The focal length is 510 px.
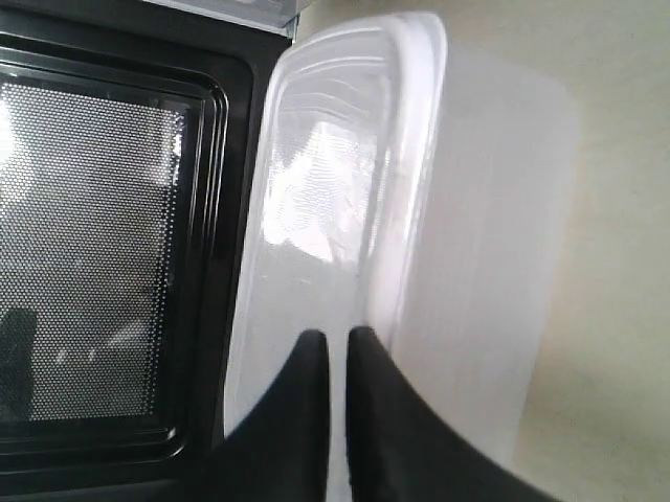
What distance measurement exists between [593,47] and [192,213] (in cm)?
27.3

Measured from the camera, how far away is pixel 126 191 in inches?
13.55

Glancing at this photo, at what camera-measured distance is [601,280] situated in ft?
0.47

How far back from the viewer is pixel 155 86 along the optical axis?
34.2 cm

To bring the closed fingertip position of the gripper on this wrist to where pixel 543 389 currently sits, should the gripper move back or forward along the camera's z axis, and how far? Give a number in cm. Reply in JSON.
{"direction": "forward", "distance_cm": 3.7}

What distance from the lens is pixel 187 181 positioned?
357 millimetres

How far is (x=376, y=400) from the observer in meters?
0.09

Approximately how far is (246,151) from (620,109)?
0.850 feet

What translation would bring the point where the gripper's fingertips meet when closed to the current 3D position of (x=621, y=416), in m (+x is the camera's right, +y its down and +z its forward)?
(0.072, 0.014, 0.013)

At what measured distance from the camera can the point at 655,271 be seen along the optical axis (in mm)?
128

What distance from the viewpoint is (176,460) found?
36.6 centimetres

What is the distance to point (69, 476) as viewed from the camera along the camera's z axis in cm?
34.0

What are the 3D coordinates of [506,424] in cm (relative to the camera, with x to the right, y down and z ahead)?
(5.5, 6.2, 16.6)

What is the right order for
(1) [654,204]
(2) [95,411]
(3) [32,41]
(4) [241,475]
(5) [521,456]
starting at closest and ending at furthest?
(4) [241,475]
(1) [654,204]
(5) [521,456]
(3) [32,41]
(2) [95,411]

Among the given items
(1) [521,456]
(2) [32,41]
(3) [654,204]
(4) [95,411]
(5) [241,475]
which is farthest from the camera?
(4) [95,411]

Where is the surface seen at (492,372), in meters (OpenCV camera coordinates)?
(0.052, 0.047, 0.170)

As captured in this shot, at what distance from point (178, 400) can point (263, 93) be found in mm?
224

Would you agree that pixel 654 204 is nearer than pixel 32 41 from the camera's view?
Yes

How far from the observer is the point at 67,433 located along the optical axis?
34.9cm

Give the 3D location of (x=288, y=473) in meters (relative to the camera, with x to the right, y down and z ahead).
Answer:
(-0.006, 0.031, 0.065)

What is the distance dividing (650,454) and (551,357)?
36 mm

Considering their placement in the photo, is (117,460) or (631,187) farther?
(117,460)

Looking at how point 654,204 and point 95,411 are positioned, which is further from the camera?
point 95,411

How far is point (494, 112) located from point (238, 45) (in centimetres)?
22.6

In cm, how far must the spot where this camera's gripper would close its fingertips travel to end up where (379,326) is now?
1.4

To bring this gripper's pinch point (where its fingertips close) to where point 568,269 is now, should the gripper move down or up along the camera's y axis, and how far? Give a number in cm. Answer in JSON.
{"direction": "up", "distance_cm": 2.2}

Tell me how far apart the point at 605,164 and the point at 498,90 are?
0.05 m
